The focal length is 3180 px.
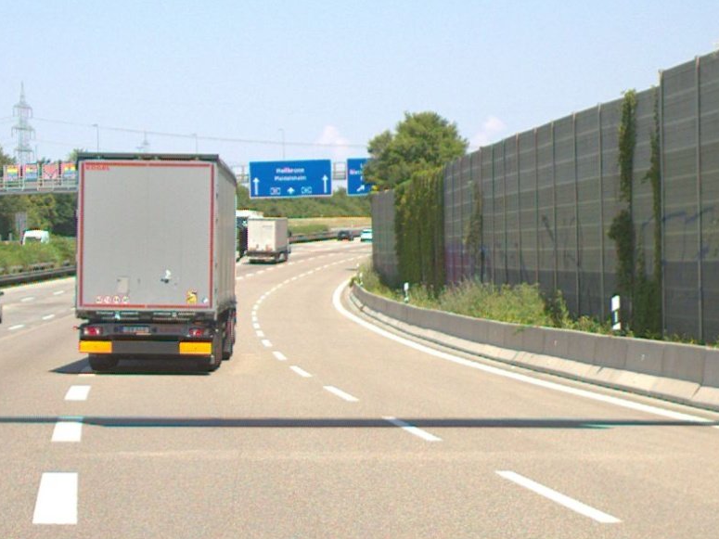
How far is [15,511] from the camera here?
71.9 feet

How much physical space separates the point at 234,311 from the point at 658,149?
11.3 m

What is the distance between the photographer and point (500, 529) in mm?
21023

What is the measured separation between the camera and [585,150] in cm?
7570

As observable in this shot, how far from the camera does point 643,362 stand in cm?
5299

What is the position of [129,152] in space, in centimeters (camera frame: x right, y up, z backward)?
(-406, 205, -5615)

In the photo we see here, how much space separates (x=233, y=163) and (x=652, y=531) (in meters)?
35.6

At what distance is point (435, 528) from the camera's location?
20967 mm

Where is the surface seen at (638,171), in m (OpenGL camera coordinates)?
(5.83, 2.04, -66.76)

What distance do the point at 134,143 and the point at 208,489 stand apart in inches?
1273

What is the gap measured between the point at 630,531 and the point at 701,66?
38.8 m

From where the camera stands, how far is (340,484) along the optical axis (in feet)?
83.6

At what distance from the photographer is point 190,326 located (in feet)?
185

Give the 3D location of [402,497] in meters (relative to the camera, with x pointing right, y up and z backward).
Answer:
(0.33, -1.72, -24.22)

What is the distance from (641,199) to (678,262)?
4.46 metres

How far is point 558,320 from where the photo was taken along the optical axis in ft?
213

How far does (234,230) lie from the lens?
56057mm
